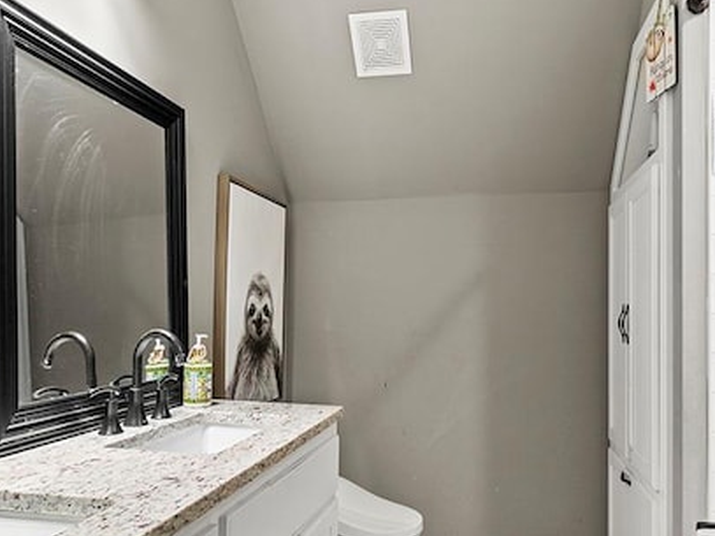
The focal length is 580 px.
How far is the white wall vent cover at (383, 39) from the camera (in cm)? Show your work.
Edges: (377, 11), (383, 77)
True span ≈ 24.7 cm
Apparent span = √((383 − 377)² + (77 − 11)²) = 66 px
Distance = focal length × true span ÷ apparent span = 580 × 24.7 ÷ 66 = 217.1 cm
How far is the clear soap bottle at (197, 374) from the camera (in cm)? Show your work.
Edges: (197, 333), (197, 405)
True span ≈ 22.0 cm
Apparent span = 405 − 333 = 72 px
Distance = focal length × true span ÷ apparent span = 580 × 22.0 ÷ 72 = 177.2 cm
